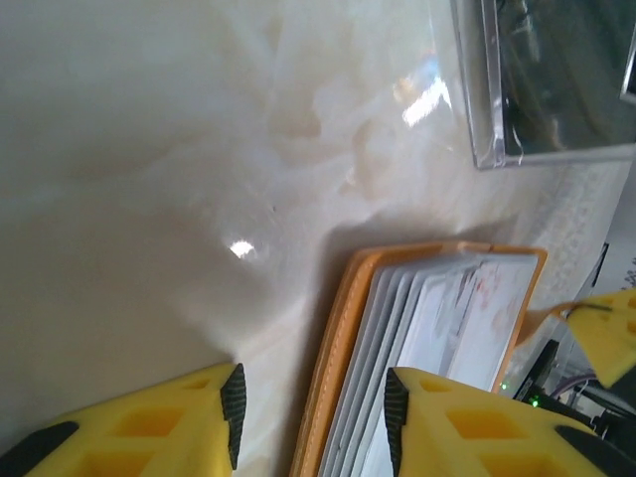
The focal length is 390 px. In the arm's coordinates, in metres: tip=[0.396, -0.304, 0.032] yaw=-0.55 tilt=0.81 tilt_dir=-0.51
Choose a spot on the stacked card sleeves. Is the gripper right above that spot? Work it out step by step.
Stacked card sleeves: pixel (436, 318)
Spot straight below the gripper: (277, 357)
Error right in the image ≈ 0.055 m
Error up in the image ≈ -0.007 m, after correcting for the viewing angle (in raw pixels, the point is above the landing spot)
Image right, in the arm's axes = (cos(yaw), sin(yaw)) = (cos(-0.55), sin(-0.55)) = (0.853, -0.523)
Image up, in the arm's axes = (-sin(yaw), cos(yaw)) = (0.523, 0.853)
Move = error right × image right + error up × image up = 0.055 × (0.853, -0.523) + (-0.007) × (0.523, 0.853) = (0.043, -0.035) m
Target = tip + move = (0.396, -0.304) + (0.043, -0.035) = (0.439, -0.339) m
Distance to move = √(0.043² + (-0.035)²) = 0.055 m
Lined up (within 0.02 m)? 0.055 ≥ 0.02, so no
